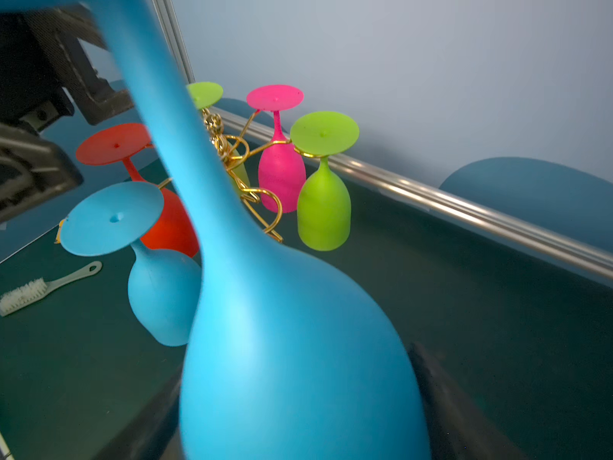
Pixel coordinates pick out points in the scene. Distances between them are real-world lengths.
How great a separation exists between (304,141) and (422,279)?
0.38m

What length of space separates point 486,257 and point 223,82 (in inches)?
30.42

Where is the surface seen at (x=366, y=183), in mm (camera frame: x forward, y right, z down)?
(603, 140, -104)

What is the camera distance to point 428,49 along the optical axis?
0.42 metres

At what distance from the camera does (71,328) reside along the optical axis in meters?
0.47

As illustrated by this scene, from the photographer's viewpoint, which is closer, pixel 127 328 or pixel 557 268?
pixel 127 328

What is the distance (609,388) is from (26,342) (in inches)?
36.68

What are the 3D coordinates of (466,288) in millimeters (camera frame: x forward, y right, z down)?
(504, 302, 100)

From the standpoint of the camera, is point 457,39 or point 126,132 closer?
point 126,132

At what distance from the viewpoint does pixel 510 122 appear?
0.43 metres

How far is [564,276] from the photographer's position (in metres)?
0.51

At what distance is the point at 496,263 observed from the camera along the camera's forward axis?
0.53 meters

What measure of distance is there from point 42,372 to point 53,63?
506mm

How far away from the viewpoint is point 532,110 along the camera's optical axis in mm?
408

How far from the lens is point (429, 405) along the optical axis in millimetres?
75

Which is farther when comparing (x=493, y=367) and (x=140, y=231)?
(x=493, y=367)

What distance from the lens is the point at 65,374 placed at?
42.3cm
